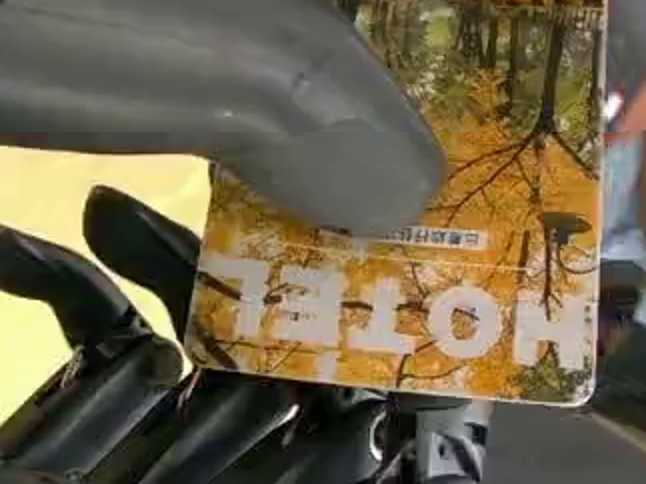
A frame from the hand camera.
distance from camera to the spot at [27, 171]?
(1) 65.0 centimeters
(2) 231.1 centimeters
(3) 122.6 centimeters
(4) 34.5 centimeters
4
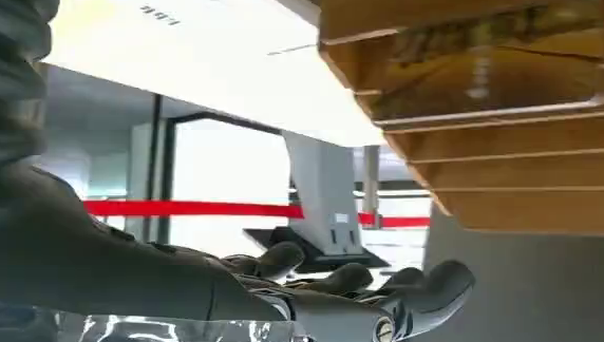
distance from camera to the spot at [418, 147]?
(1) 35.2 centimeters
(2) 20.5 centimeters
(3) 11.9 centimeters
2
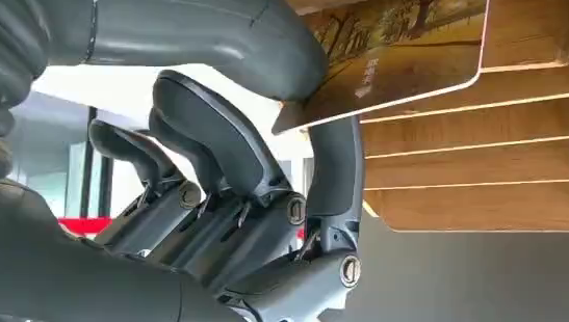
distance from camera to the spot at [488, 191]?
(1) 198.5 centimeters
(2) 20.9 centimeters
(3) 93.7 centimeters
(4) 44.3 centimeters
2
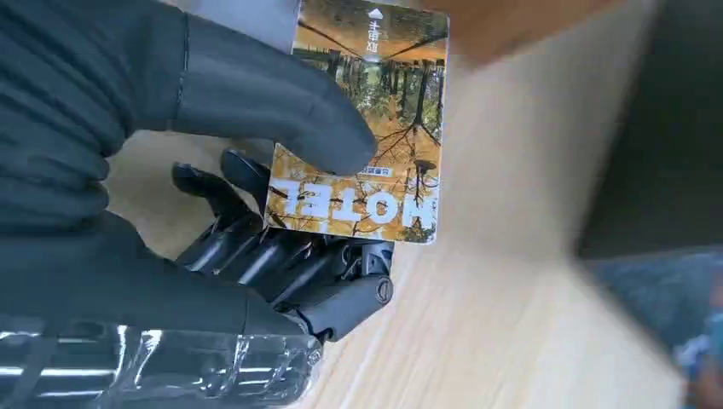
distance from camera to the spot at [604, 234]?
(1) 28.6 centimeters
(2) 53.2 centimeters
1
